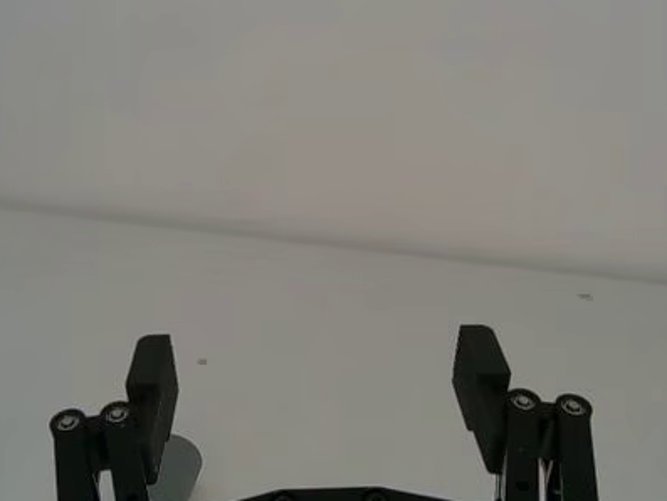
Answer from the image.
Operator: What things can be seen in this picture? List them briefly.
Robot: Black gripper, pale surface, rounded grey shape, small dark marks
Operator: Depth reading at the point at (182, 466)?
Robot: Roughly 28.0 centimeters
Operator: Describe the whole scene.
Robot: A black two-fingered gripper is open in front of a plain, pale grey surface. A slanted line runs across the view where two pale surfaces seem to meet, and there are a couple of small dark marks below it. Part of a rounded grey shape shows behind the left finger.
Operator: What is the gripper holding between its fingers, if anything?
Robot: Nothing; its fingers are apart and empty.
